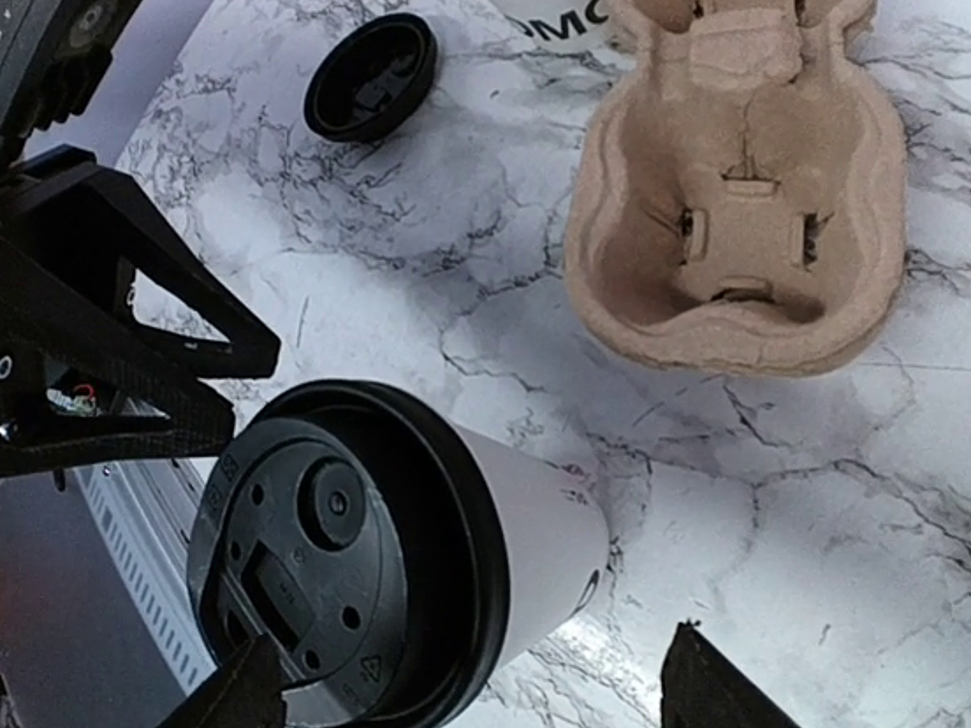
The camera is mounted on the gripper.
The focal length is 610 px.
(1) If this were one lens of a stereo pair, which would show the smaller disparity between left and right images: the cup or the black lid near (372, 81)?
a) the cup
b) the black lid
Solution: b)
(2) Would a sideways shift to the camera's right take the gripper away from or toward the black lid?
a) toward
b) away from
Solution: b)
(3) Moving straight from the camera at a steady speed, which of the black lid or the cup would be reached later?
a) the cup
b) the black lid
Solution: b)
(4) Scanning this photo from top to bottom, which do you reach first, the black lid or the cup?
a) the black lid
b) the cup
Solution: a)
